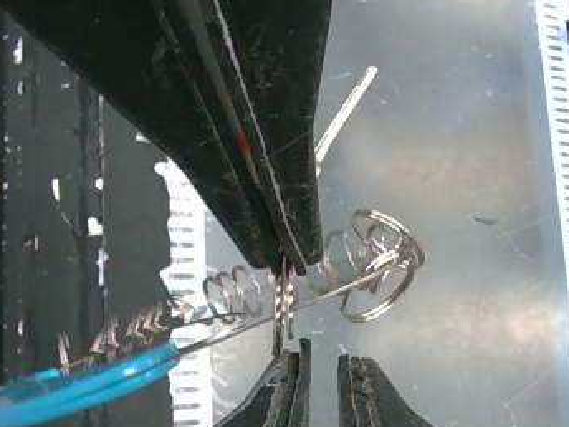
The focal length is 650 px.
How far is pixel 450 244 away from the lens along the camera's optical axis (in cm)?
53.8

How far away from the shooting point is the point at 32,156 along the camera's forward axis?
0.44 meters

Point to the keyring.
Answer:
[369,255]

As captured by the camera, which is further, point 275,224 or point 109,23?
point 275,224

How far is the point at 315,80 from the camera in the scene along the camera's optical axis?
0.301 feet

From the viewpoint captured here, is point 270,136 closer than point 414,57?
Yes

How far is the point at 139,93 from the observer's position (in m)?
0.09

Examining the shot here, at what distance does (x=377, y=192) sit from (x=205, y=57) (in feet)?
1.45

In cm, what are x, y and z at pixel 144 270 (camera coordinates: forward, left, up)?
(44.3, 9.3, -3.9)

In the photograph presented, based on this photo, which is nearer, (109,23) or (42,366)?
(109,23)

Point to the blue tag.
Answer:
(58, 391)

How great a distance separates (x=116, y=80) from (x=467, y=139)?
0.52 metres

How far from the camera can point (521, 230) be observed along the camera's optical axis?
1.866 feet

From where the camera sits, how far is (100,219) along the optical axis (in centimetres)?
44.2

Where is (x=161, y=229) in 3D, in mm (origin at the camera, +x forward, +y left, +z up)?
(454, 83, -12)

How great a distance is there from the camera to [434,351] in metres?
0.51

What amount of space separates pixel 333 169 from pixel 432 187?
0.09 meters

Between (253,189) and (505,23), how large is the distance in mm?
576

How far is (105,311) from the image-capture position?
1.401 ft
